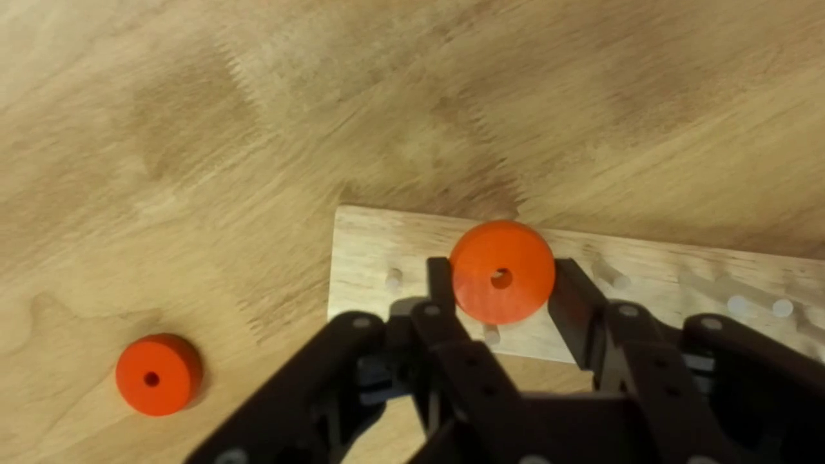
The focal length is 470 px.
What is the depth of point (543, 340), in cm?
19.9
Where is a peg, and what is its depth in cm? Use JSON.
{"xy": [766, 300], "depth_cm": 19.3}
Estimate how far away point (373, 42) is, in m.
0.19
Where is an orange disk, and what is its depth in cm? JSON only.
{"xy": [503, 263], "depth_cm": 15.9}
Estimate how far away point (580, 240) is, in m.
0.20
